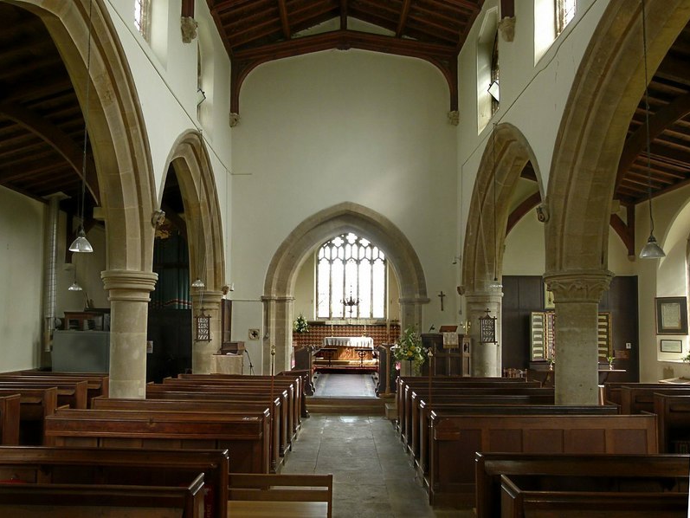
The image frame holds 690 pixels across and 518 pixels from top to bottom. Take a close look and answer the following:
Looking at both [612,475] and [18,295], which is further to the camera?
[18,295]

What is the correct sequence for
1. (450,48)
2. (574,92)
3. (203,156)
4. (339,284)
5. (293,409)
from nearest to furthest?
(574,92) → (293,409) → (203,156) → (450,48) → (339,284)

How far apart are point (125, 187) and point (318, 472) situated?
3.80 meters

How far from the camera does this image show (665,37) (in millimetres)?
5717

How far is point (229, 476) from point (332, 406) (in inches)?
292

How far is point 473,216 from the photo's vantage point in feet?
39.2

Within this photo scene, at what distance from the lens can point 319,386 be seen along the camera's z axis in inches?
583

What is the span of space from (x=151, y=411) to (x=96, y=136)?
10.5ft

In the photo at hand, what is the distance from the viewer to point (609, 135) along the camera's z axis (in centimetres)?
678

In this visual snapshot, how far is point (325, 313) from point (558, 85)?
13730 mm

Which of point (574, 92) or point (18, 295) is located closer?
point (574, 92)

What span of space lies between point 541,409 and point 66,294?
10.7 m

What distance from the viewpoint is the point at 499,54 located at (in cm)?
1015

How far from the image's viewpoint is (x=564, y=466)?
148 inches

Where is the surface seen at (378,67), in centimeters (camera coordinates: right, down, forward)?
(71, -403, 1375)

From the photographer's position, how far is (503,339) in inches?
546

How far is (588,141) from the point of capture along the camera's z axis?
6.85 meters

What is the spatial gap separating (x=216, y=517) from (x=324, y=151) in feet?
34.9

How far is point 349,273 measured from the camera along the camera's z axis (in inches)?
803

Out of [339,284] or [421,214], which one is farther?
[339,284]

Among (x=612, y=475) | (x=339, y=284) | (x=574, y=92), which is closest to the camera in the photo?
(x=612, y=475)

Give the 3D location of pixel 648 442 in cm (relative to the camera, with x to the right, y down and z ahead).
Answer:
(255, 154, 551)

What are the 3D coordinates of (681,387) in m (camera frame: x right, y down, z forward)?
(4.03, 1.54, 7.83)
